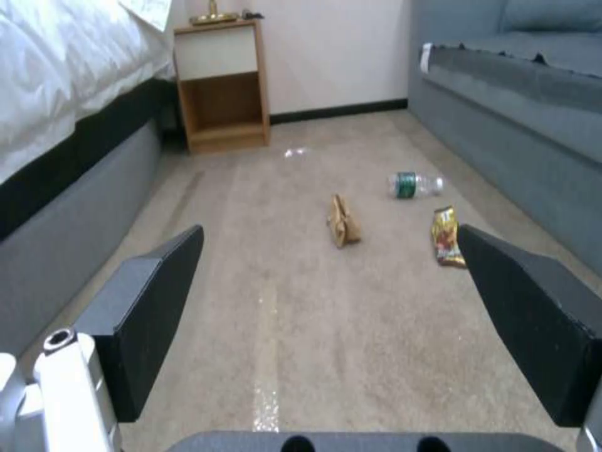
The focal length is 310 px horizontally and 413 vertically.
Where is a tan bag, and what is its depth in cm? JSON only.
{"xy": [345, 230], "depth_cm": 83.8}
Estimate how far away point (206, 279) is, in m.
0.788
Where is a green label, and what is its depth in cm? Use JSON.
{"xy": [406, 179], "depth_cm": 99.2}
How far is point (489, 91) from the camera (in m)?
0.967
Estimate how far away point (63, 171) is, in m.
0.772
